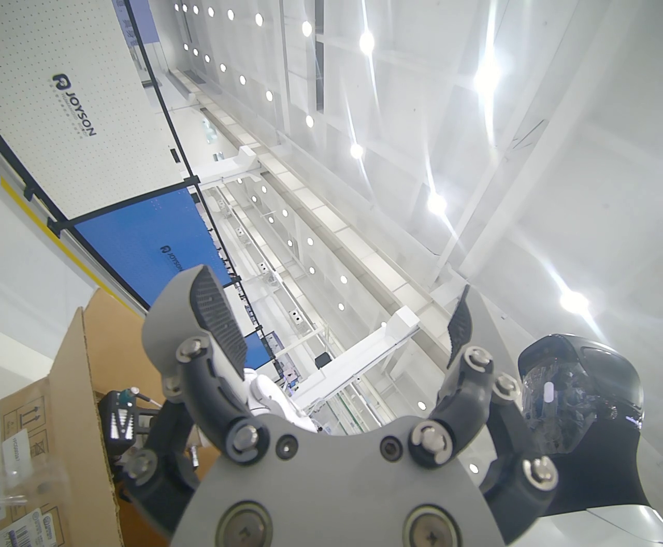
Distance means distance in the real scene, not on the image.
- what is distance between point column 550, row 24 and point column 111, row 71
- around 4.22 m
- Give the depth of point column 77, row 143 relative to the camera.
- around 1.52 m
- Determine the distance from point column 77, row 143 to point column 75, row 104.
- around 0.25 m
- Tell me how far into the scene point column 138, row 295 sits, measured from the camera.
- around 2.50 m
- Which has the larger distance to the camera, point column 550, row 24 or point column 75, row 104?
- point column 550, row 24
